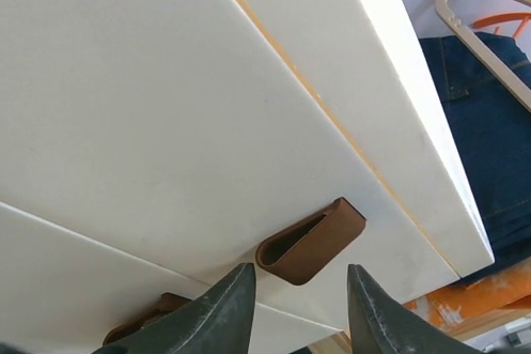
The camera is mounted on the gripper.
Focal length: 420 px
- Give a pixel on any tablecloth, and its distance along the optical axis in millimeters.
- no tablecloth visible
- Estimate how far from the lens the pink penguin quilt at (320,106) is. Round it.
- pink penguin quilt not found
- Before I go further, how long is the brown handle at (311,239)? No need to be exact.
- about 35 mm
